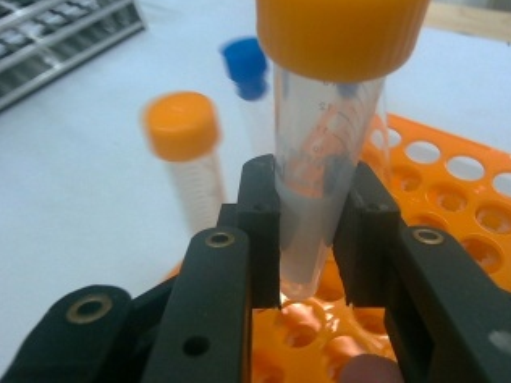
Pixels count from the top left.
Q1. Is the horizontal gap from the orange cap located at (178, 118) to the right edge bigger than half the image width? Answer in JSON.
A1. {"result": "yes"}

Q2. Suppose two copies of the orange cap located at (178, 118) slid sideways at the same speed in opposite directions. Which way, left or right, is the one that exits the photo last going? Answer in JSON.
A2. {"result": "right"}

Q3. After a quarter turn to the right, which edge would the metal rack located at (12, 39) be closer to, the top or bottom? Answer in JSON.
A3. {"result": "top"}

